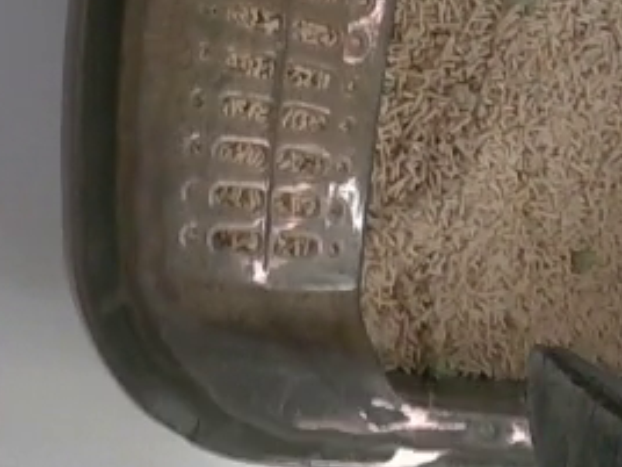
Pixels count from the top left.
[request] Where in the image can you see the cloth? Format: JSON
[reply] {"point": null}
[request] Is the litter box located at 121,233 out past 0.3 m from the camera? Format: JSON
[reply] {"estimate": false}
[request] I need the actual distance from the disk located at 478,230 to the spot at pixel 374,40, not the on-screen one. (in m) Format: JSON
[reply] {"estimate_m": null}
